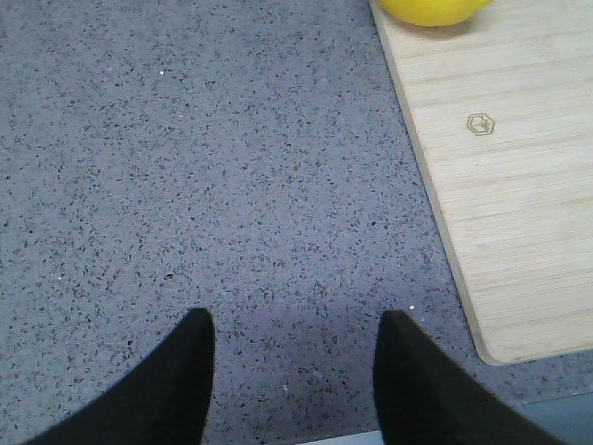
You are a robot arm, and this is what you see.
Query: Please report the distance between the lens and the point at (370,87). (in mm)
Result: 343 mm
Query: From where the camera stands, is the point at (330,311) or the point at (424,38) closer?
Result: the point at (330,311)
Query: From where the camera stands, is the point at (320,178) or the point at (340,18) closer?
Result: the point at (320,178)
